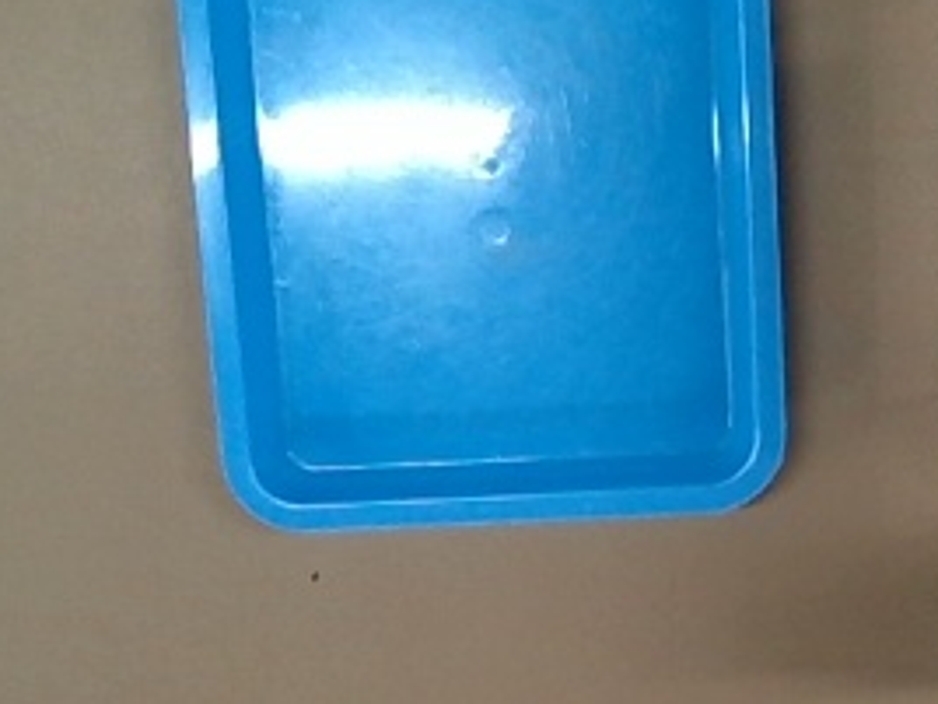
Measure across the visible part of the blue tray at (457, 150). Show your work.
Real size ≈ 26.2 cm
Edges: (194, 164), (770, 134)
Size in the image = √((770 − 194)² + (164 − 134)²) = 577 px
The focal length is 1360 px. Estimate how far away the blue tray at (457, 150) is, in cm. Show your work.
Depth = focal length × real size ÷ size in the image = 1360 × 26.2 ÷ 577 = 61.8 cm
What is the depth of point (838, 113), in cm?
63.4
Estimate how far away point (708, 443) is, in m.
0.66
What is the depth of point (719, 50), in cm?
62.1
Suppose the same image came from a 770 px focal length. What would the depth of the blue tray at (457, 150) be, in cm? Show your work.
Depth = focal length × real size ÷ size in the image = 770 × 26.2 ÷ 577 = 35.0 cm
